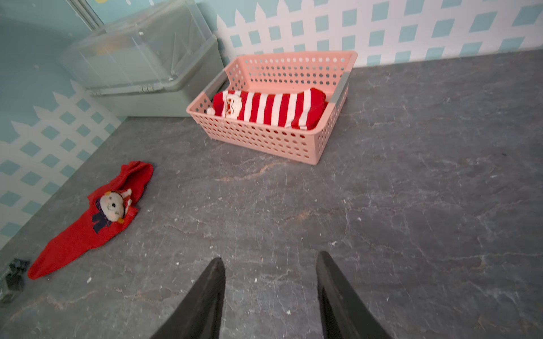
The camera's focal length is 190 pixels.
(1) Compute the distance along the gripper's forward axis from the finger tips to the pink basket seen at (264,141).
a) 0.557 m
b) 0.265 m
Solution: b) 0.265 m
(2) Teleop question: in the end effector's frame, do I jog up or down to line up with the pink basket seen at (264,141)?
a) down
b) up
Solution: a) down
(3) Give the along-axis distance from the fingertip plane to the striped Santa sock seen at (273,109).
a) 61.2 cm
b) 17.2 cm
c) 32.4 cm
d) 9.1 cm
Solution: c) 32.4 cm
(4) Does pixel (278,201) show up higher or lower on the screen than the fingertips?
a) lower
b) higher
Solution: b) higher
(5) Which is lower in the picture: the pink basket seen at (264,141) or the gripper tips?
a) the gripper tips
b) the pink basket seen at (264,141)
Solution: a) the gripper tips
